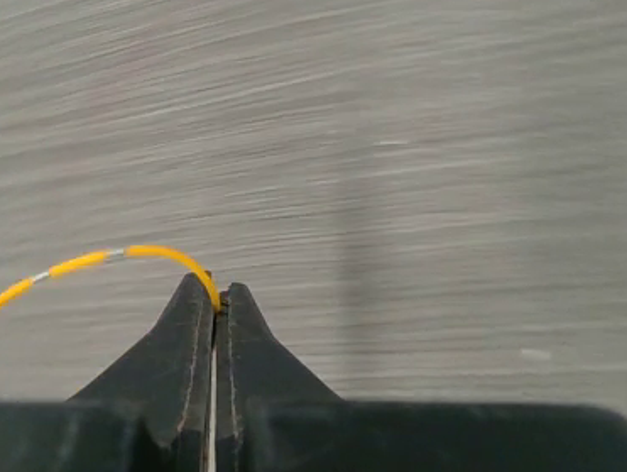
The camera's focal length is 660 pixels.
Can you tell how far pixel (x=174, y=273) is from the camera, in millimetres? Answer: Roughly 280 millimetres.
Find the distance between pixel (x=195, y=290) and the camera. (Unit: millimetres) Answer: Depth: 137 millimetres.
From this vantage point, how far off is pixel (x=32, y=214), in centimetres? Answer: Approximately 30.5 centimetres.
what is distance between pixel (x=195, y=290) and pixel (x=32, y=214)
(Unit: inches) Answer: I get 8.0 inches.
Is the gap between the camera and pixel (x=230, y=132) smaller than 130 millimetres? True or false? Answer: false
